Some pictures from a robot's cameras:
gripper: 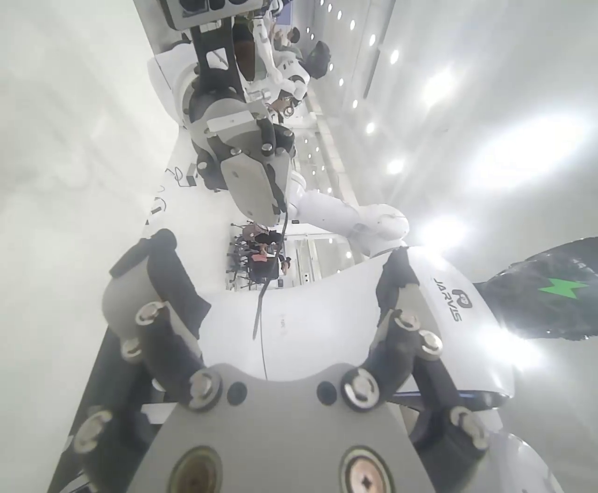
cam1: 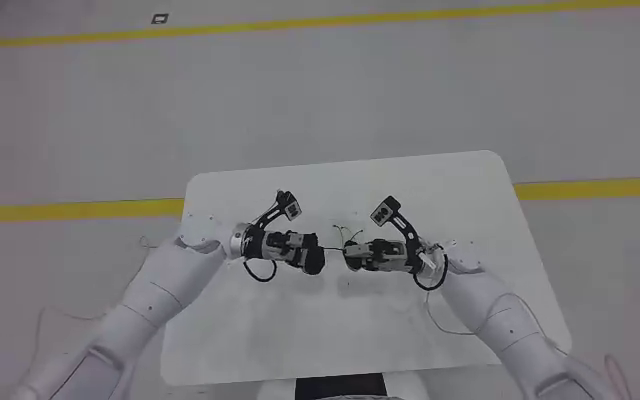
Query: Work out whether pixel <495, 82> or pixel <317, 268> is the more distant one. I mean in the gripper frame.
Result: pixel <317, 268>
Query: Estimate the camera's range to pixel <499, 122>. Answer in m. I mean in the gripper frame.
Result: about 2.76 m
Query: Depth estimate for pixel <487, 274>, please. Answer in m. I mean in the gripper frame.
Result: about 3.10 m
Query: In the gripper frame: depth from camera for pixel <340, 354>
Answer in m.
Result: about 0.34 m
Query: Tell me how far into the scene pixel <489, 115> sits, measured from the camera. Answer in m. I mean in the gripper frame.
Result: about 2.86 m
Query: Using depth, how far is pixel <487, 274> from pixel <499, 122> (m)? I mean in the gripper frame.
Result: about 2.10 m
